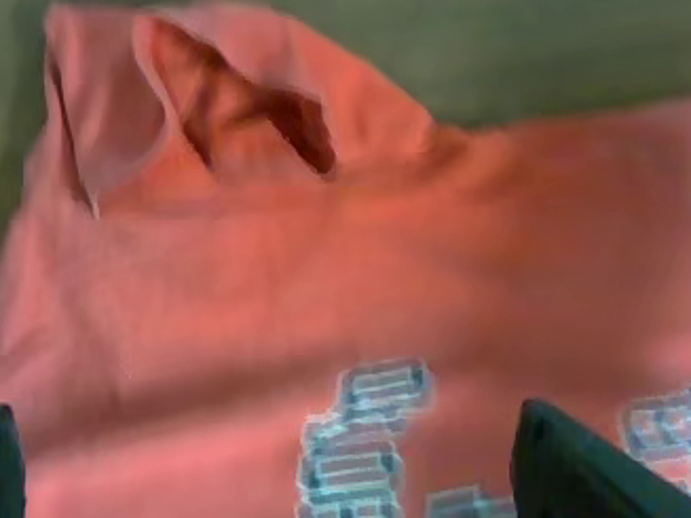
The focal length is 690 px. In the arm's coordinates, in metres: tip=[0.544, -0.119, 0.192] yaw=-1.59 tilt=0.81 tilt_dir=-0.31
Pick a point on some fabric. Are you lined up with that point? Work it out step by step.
Fabric: pixel (309, 269)
Spot straight below the gripper: (126, 420)
Gap right in the picture ≈ 0.079 m
Gap up in the picture ≈ 0.068 m
Picture right, in the arm's axes = (cos(yaw), sin(yaw)) = (cos(-1.59), sin(-1.59)) = (-0.019, -1.000)
Picture up, in the arm's axes = (-sin(yaw), cos(yaw)) = (1.000, -0.019)
Move = gap right · picture right + gap up · picture up = 0.079 · (-0.019, -1.000) + 0.068 · (1.000, -0.019) = (0.066, -0.080) m
Target = tip + move = (0.544, -0.119) + (0.066, -0.080) = (0.610, -0.199) m
Length of the move = √(0.066² + (-0.080)²) = 0.104 m
Lined up (within 0.02 m)? 0.104 ≥ 0.02, so no
